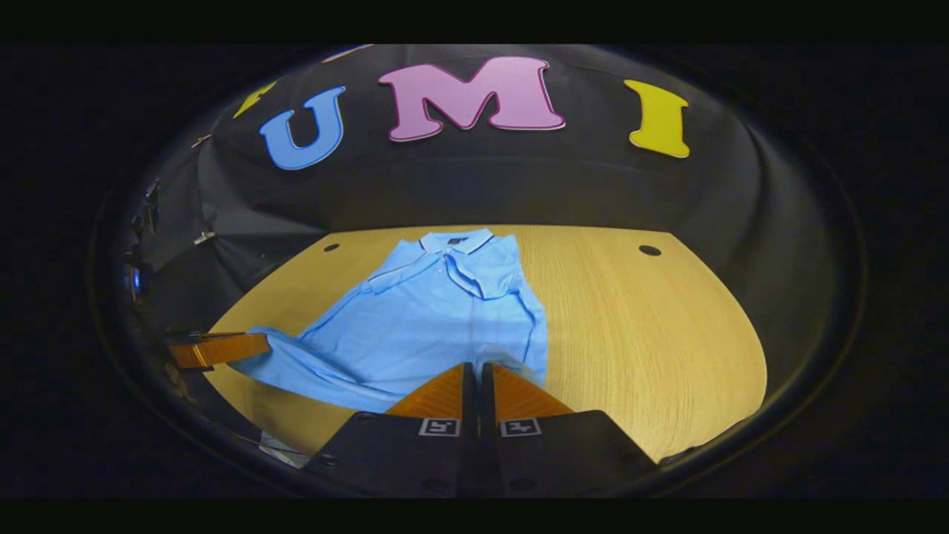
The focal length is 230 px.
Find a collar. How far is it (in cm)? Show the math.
Pixel: (436, 242)
Endpoints: (421, 245), (487, 240)
Size in pixels = √((487 - 421)² + (245 - 240)²) = 66 px
Actual size ≈ 16.1 cm
Distance from the camera = focal length · actual size / size in pixels = 230 · 16.1 / 66 = 56.1 cm
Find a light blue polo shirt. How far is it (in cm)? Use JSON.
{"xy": [442, 310], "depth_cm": 34.6}
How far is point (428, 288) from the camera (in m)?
0.396
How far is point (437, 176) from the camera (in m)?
0.494
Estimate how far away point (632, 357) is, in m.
0.223
